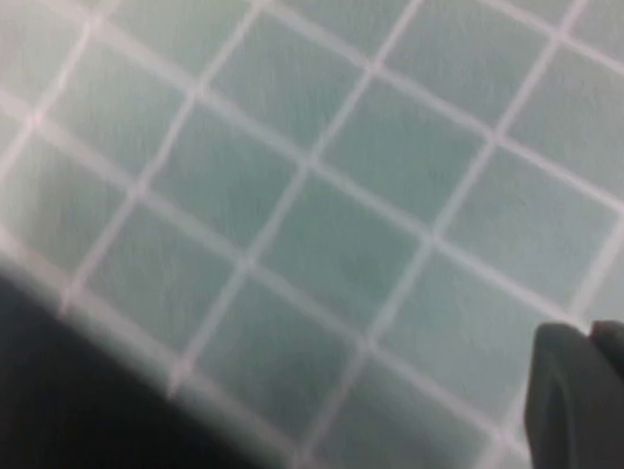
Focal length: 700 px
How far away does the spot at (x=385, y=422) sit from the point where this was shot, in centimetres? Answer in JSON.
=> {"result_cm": 21.7}
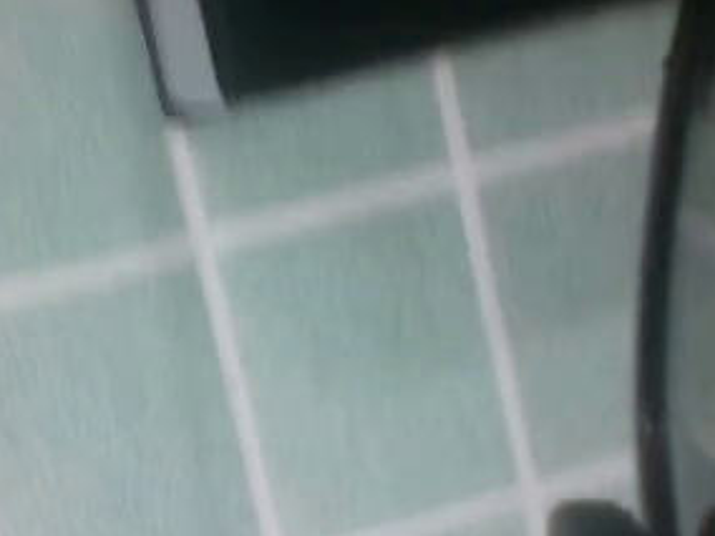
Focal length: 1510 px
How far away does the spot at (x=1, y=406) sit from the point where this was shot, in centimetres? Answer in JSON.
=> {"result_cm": 20.6}
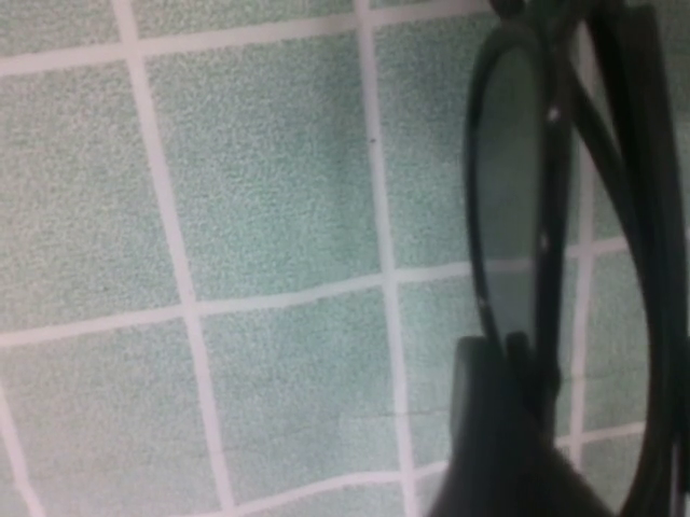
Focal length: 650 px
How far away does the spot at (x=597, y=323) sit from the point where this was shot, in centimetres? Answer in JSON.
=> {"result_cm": 14.0}
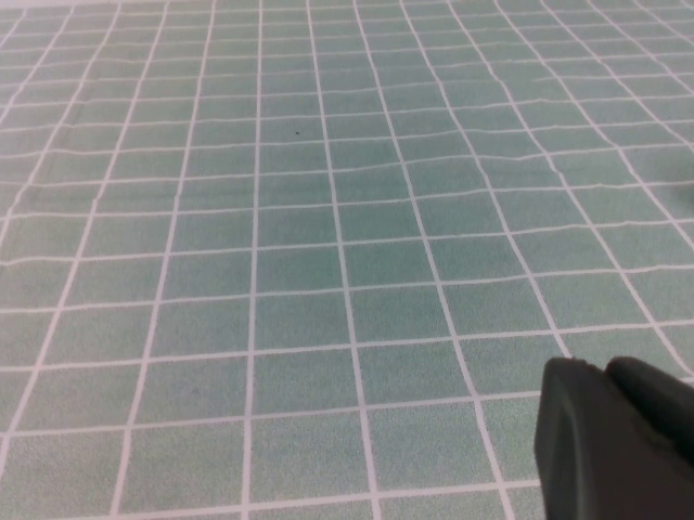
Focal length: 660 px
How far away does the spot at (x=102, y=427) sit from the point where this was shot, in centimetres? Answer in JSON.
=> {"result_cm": 25.1}
